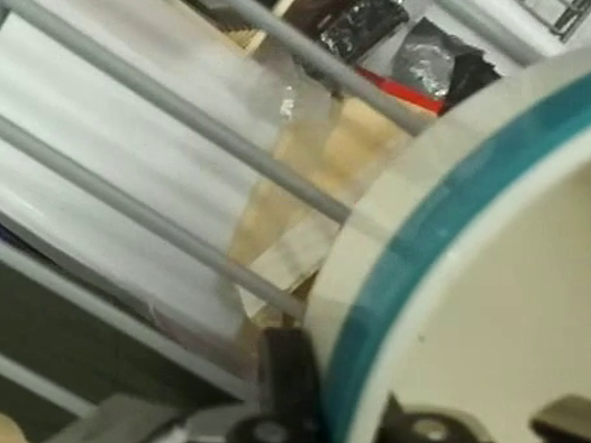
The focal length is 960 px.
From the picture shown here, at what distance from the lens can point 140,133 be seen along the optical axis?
0.59 meters

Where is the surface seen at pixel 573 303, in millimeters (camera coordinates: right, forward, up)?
(63, 234, -20)

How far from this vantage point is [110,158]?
0.59 meters

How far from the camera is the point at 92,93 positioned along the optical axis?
579 mm

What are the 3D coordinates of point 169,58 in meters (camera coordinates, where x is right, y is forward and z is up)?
(-0.074, 0.559, 0.094)

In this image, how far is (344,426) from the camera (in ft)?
0.45

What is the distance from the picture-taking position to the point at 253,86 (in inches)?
22.47

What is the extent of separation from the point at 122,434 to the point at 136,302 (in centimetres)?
51.5

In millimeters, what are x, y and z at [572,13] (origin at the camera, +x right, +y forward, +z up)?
(204, 781, 155)

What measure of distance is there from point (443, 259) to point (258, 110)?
44.7cm

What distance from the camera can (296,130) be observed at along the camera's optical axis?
577mm

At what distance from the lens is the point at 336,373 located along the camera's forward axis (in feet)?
0.48

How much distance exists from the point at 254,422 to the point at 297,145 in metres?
0.45

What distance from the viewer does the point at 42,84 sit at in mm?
569

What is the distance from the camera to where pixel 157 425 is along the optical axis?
0.12 m
